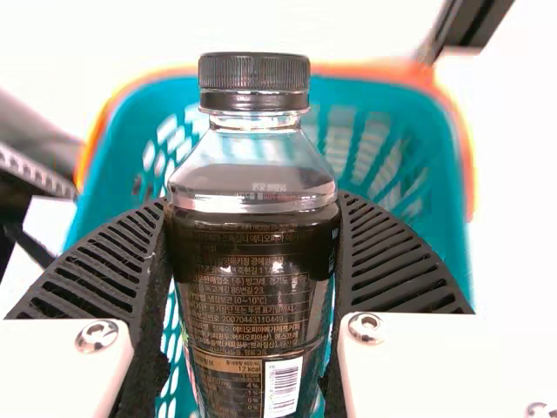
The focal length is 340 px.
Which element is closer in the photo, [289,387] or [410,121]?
[289,387]

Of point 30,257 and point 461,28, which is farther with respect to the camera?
point 30,257

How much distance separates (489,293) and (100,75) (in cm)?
49.4

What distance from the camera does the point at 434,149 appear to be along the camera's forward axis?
0.808 ft

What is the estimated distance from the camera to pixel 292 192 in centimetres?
9.8

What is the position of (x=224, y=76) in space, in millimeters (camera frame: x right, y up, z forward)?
(-15, 36, 95)

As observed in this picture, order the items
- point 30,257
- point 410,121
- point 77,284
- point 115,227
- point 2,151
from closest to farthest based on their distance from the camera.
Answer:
1. point 77,284
2. point 115,227
3. point 410,121
4. point 30,257
5. point 2,151

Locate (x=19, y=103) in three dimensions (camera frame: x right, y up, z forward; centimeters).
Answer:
(-40.4, 15.6, 52.4)

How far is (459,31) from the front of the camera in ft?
0.977

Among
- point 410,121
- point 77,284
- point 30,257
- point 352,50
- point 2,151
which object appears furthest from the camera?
point 2,151

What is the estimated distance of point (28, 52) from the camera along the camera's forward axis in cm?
41.6

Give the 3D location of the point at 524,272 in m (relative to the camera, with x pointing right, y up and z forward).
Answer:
(0.181, -0.050, 0.247)

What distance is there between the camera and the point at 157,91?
10.73 inches

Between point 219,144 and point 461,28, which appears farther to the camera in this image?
point 461,28

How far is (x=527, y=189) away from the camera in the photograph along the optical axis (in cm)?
26.4

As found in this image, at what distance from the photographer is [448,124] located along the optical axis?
0.755ft

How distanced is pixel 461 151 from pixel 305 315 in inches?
6.79

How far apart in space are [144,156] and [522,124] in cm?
31.9

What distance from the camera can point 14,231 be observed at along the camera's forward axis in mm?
439

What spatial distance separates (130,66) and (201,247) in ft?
1.325

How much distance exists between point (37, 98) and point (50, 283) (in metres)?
0.548

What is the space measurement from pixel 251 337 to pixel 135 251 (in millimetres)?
43

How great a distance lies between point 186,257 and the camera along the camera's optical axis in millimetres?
102
